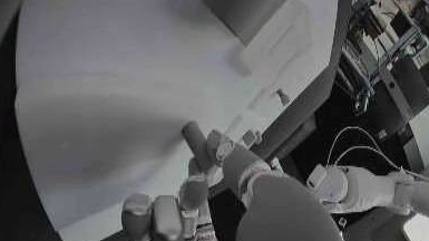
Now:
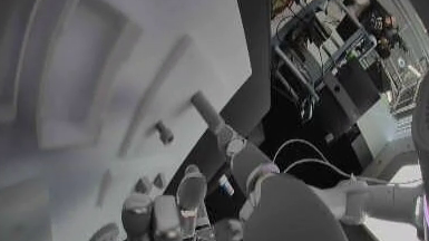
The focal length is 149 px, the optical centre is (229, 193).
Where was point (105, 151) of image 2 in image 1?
[246, 98]
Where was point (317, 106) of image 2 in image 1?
[371, 100]
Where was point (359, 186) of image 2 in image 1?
[407, 179]
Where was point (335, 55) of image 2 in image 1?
[391, 50]
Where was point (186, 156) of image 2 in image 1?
[270, 124]
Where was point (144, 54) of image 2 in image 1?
[290, 44]
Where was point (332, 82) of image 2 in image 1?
[387, 77]
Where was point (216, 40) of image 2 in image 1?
[318, 43]
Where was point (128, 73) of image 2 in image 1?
[281, 52]
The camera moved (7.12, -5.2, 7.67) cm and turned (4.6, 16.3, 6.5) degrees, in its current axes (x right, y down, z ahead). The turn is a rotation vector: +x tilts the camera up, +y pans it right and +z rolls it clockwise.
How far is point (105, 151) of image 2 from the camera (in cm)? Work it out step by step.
Match in image 1: (246, 98)
Lens distortion: too large to triangulate
Depth ≈ 10.3 cm
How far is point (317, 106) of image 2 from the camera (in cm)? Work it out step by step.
Match in image 1: (371, 100)
Lens distortion: too large to triangulate
Depth ≈ 96.9 cm
